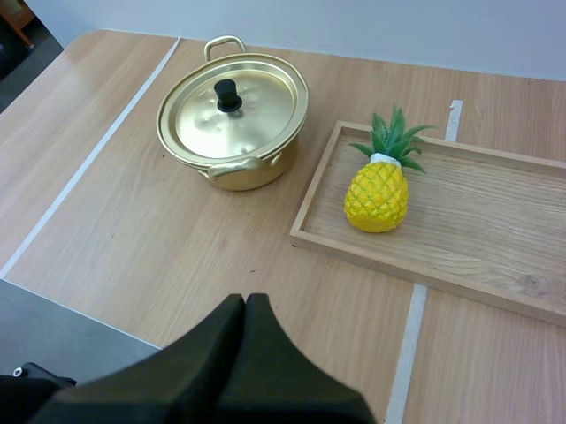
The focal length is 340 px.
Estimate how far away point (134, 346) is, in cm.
36.8
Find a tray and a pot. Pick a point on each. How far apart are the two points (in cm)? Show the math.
Tray: pixel (495, 239), depth ≈ 32.8 cm
Pot: pixel (232, 119), depth ≈ 36.1 cm
Difference across the image ≈ 28.7 cm
Depth difference = 36.1 − 32.8 = 3.3 cm
Total distance = √(difference across the image² + depth difference²) = √(28.7² + 3.3²) = 28.9 cm
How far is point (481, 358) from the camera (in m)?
0.288
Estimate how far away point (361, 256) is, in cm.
32.6
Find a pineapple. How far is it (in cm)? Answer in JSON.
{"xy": [378, 193], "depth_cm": 30.4}
